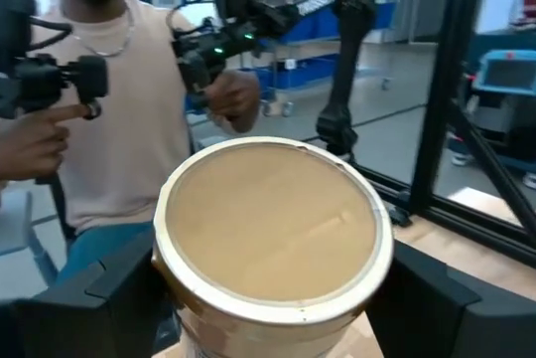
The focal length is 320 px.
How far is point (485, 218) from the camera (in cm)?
60.9
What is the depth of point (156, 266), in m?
0.081
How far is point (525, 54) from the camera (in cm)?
179.4
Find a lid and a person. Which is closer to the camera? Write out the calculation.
Lid: pixel (275, 224), depth ≈ 8.5 cm
Person: pixel (112, 149), depth ≈ 69.3 cm
Compare the depths: 8.5 < 69.3
Answer: lid
